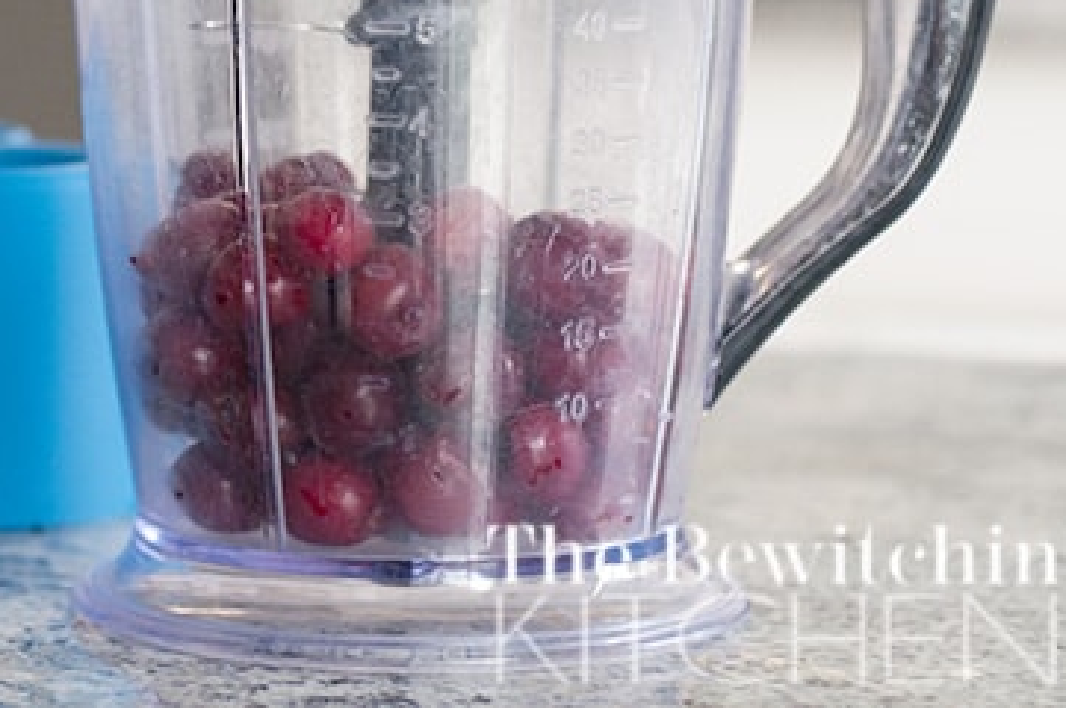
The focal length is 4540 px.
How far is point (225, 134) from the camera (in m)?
0.901
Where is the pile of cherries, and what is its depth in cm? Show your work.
Position in the image: (400, 358)
Edges: (146, 317), (659, 405)
Apparent size = sqrt((659 - 146)**2 + (405 - 317)**2) = 520 px
Actual size ~ 10.2 cm
Distance = focal length * actual size / apparent size = 4540 * 10.2 / 520 = 89.1 cm
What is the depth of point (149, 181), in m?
0.916
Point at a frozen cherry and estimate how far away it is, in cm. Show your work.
Position in the image: (568, 269)
Edges: (509, 249), (624, 290)
Apparent size = sqrt((624 - 509)**2 + (290 - 249)**2) = 122 px
Actual size ~ 2.4 cm
Distance = focal length * actual size / apparent size = 4540 * 2.4 / 122 = 89.3 cm
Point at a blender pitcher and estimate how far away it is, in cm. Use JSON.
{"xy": [465, 95], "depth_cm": 88.3}
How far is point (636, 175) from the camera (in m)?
0.901
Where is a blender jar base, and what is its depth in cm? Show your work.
Position in the image: (411, 612)
Edges: (75, 606), (742, 618)
Apparent size = sqrt((742 - 75)**2 + (618 - 606)**2) = 667 px
Actual size ~ 13.1 cm
Distance = focal length * actual size / apparent size = 4540 * 13.1 / 667 = 89.2 cm
